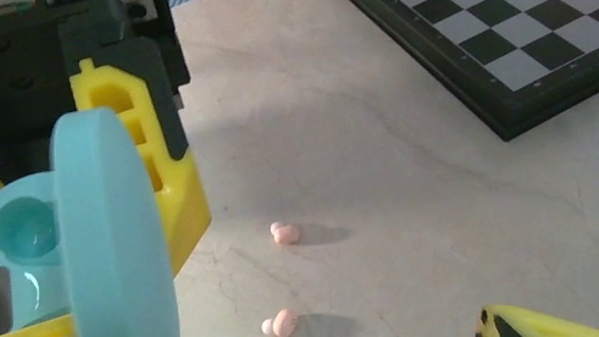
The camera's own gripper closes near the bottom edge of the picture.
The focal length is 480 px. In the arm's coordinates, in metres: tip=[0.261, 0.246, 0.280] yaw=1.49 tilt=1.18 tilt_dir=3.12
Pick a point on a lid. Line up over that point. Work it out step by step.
Lid: at (121, 259)
Spot straight below the gripper: below the picture
Gap right in the picture ~ -0.026 m
Gap up in the picture ~ 0.004 m
Picture right, in the arm's axes = (cos(yaw), sin(yaw)) = (cos(1.49), sin(1.49)) = (0.081, 0.997)
Picture up, in the arm's axes = (-sin(yaw), cos(yaw)) = (-0.997, 0.081)
Move = gap right * picture right + gap up * picture up = -0.026 * (0.081, 0.997) + 0.004 * (-0.997, 0.081) = (-0.006, -0.026) m
New position = tip + move = (0.261, 0.246) + (-0.006, -0.026) = (0.255, 0.220) m
Length of the move = sqrt((-0.006)**2 + (-0.026)**2) = 0.027 m
Lined up already (within 0.02 m)? 0.027 >= 0.02, so no
